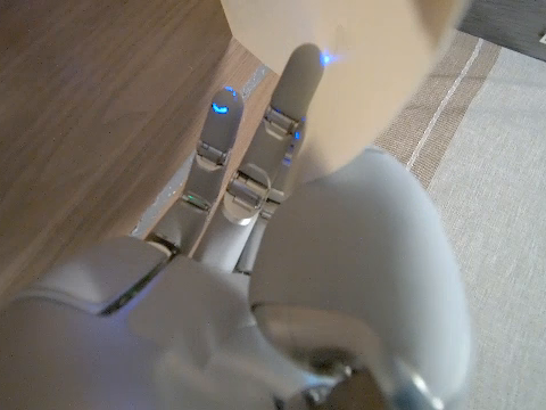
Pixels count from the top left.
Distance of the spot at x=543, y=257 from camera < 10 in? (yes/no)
No

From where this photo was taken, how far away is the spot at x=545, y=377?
16.4 in

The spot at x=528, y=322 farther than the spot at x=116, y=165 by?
9.4 in

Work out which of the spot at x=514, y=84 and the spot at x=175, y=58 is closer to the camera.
The spot at x=175, y=58

